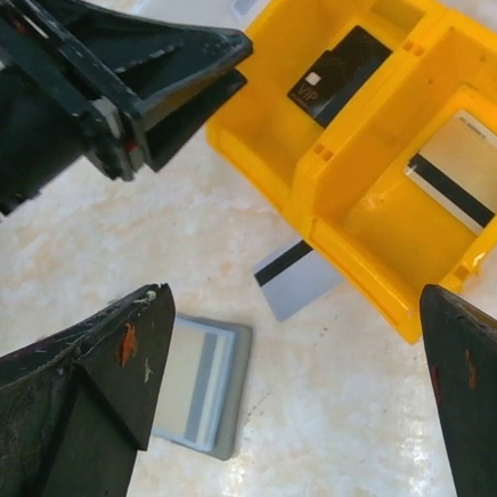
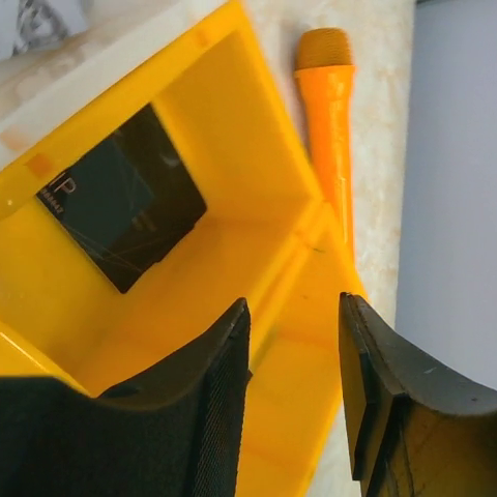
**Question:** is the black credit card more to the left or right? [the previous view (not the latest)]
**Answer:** right

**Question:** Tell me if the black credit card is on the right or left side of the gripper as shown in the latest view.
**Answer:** left

